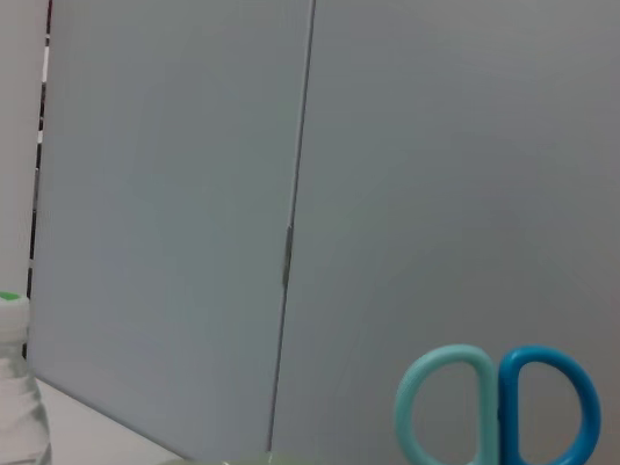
The depth at the surface at (315, 45) is 51 cm.
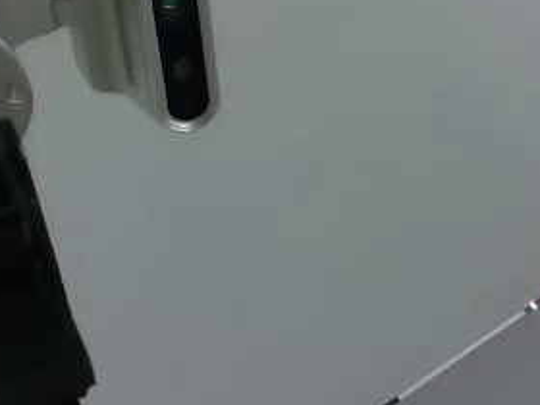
The depth at the surface at (249, 346) is 87 cm.
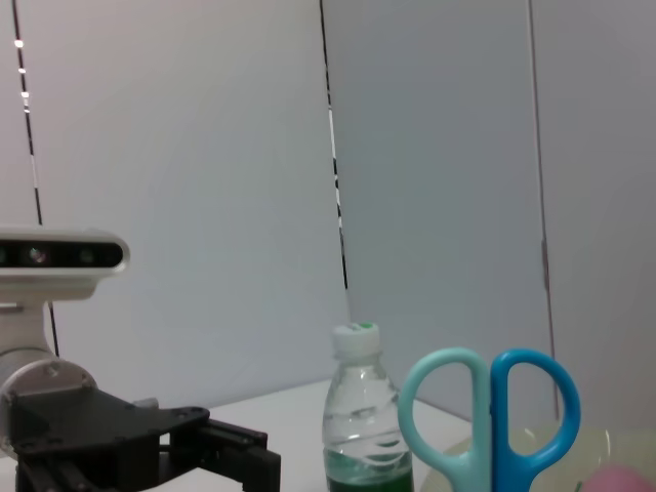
The depth at the surface at (18, 267) is 33 cm.
